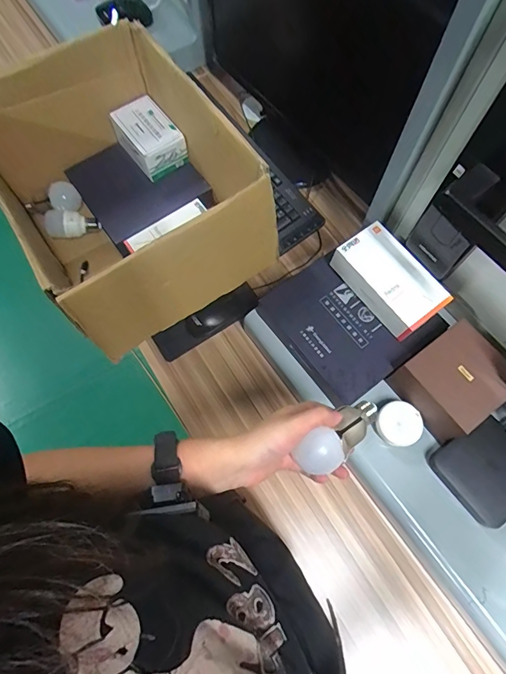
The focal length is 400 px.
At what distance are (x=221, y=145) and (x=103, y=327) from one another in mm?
316

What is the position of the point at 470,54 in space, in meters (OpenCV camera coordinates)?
(0.205, -0.267, 0.380)

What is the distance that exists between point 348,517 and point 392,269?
37.0cm

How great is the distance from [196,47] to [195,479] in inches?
38.52

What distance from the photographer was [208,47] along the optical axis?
33.84 inches

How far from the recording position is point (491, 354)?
533mm

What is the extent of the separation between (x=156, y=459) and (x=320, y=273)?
37.5 cm

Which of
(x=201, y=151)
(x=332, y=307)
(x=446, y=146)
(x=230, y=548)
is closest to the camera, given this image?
(x=230, y=548)

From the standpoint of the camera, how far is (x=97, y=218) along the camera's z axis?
2.601ft

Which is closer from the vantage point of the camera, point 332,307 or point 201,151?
point 332,307

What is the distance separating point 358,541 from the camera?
595 mm

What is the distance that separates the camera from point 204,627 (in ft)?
0.677

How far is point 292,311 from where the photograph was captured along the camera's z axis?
608 millimetres

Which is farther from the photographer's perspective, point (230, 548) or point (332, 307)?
point (332, 307)

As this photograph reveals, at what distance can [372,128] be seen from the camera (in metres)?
0.894

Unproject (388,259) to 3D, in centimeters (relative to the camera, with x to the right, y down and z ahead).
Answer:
(19.2, -11.1, 57.3)

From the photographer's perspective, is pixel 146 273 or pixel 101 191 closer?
pixel 146 273

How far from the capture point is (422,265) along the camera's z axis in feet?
1.874

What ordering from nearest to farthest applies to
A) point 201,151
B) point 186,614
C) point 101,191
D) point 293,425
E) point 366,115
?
point 186,614, point 293,425, point 201,151, point 101,191, point 366,115

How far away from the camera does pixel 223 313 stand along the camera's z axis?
0.710 metres

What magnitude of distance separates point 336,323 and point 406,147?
24.3cm

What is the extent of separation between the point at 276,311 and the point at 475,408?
0.978 ft

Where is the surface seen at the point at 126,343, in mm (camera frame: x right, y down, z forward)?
(-185, 10, 592)
